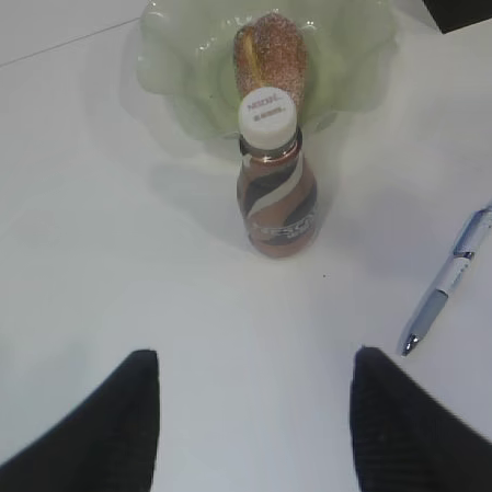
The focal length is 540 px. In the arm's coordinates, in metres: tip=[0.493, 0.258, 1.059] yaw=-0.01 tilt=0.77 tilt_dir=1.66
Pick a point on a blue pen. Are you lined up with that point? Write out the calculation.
Blue pen: at (453, 274)
Spot straight below the gripper: (288, 444)
Offset right in the image: about 0.126 m
Offset up in the image: about 0.119 m
Image right, in the arm's axes = (cos(yaw), sin(yaw)) = (cos(-0.01), sin(-0.01)) = (1.000, -0.010)
Image up, in the arm's axes = (-sin(yaw), cos(yaw)) = (0.010, 1.000)
Move = offset right * image right + offset up * image up = 0.126 * (1.000, -0.010) + 0.119 * (0.010, 1.000) = (0.127, 0.118) m
New position = tip + move = (0.493, 0.258) + (0.127, 0.118) = (0.620, 0.376) m
Distance to move = sqrt(0.127^2 + 0.118^2) = 0.173 m
Lined up (within 0.02 m)? 0.173 >= 0.02, so no
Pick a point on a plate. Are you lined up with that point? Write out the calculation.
Plate: at (178, 66)
Spot straight below the gripper: (288, 444)
Offset right in the image: about -0.091 m
Offset up in the image: about 0.319 m
Image right, in the arm's axes = (cos(yaw), sin(yaw)) = (cos(-0.01), sin(-0.01)) = (1.000, -0.010)
Image up, in the arm's axes = (-sin(yaw), cos(yaw)) = (0.010, 1.000)
Move = offset right * image right + offset up * image up = -0.091 * (1.000, -0.010) + 0.319 * (0.010, 1.000) = (-0.088, 0.320) m
New position = tip + move = (0.493, 0.258) + (-0.088, 0.320) = (0.405, 0.578) m
Distance to move = sqrt((-0.088)^2 + 0.320^2) = 0.332 m
Lined up (within 0.02 m)? 0.332 >= 0.02, so no
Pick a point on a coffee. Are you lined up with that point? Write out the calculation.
Coffee: at (276, 197)
Spot straight below the gripper: (288, 444)
Offset right in the image: about -0.001 m
Offset up in the image: about 0.144 m
Image right, in the arm's axes = (cos(yaw), sin(yaw)) = (cos(-0.01), sin(-0.01)) = (1.000, -0.010)
Image up, in the arm's axes = (-sin(yaw), cos(yaw)) = (0.010, 1.000)
Move = offset right * image right + offset up * image up = -0.001 * (1.000, -0.010) + 0.144 * (0.010, 1.000) = (0.000, 0.144) m
New position = tip + move = (0.493, 0.258) + (0.000, 0.144) = (0.493, 0.402) m
Distance to move = sqrt(0.000^2 + 0.144^2) = 0.144 m
Lined up (within 0.02 m)? 0.144 >= 0.02, so no
